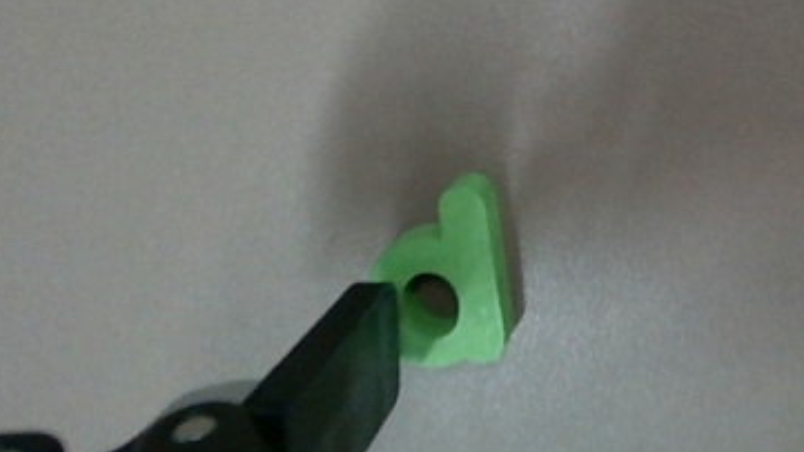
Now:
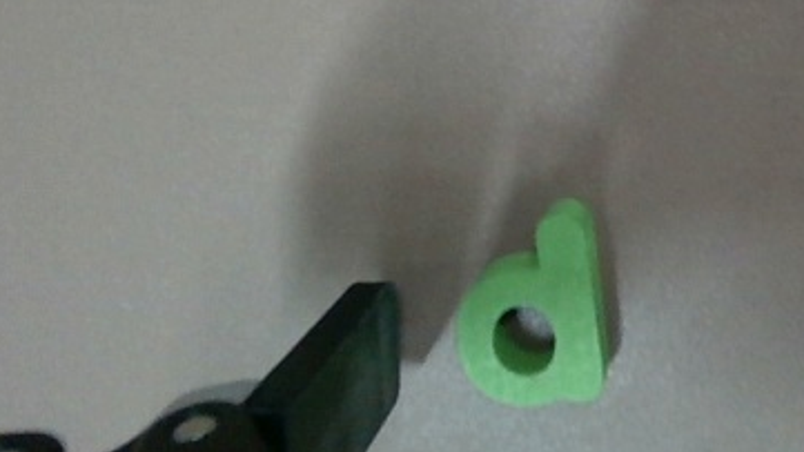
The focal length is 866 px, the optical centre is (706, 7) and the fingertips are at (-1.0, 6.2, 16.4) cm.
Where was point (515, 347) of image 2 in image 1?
[424, 312]
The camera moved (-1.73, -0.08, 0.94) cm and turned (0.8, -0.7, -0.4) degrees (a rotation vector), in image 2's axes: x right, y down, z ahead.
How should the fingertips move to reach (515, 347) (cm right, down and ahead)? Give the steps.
Same point in image 1: (424, 312)
Lens distortion: small
Corrected for the turn = (424, 312) rotated by (-0.8, 0.7, 0.4) degrees = (432, 322)
Disparity in x = 432 - 515 = -83 px
Pixels from centre = 432 - 706 = -274 px
Depth = (focal length · move right - pixels from centre · move ahead) / disparity = (866 · (-1.73) - (-274) · 0.94) / (-83) = (-1498.18 - (-257.56)) / (-83) = -1240.62 / (-83) = 14.9 cm
Right of the camera = (x - centre x) · depth / focal length = (515 - 706) · 14.9 / 866 = -3.3 cm
Down from the camera = (y - centre y) · depth / focal length = (347 - 7) · 14.9 / 866 = 5.8 cm
Offset = (right, down, depth) - fingertips = (-3.3, 5.8, 14.9) - (-1.0, 6.2, 16.4) = (-2.3, -0.4, -1.5) cm
Between the fingers? maybe
